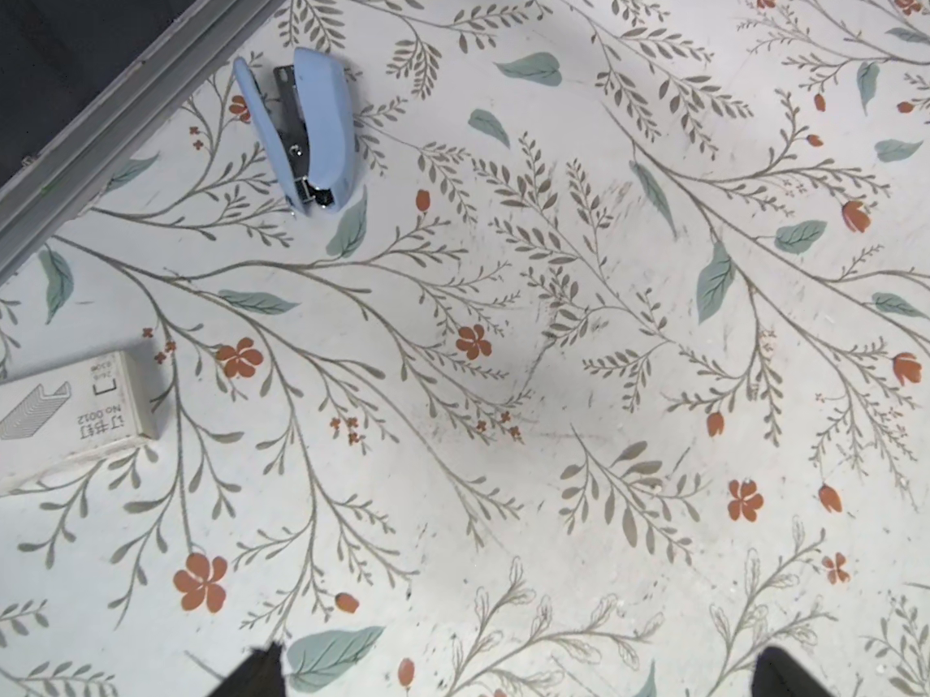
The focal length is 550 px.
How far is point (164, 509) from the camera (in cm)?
19.3
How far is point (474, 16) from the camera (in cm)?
26.6
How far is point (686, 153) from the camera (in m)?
0.265
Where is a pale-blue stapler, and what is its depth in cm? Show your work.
Pixel: (311, 151)
Edge pixels: (261, 139), (353, 119)
Size in the image = √((353 − 261)² + (139 − 119)²) = 94 px
Actual size ≈ 3.5 cm
Depth = focal length × actual size / size in the image = 550 × 3.5 / 94 = 20.5 cm
